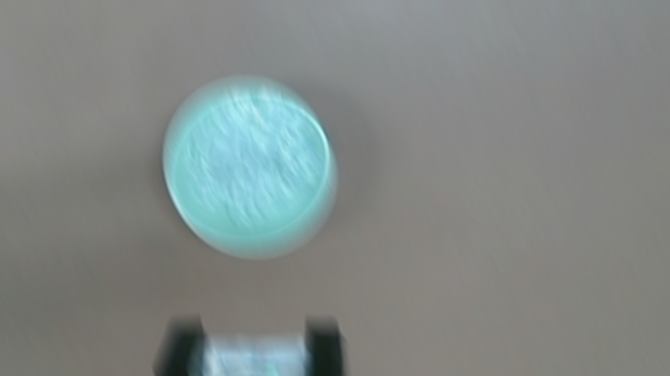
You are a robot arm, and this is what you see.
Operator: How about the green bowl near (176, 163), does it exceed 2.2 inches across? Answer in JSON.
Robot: {"value": true}
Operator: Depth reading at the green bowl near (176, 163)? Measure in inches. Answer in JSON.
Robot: {"value_in": 22.5}
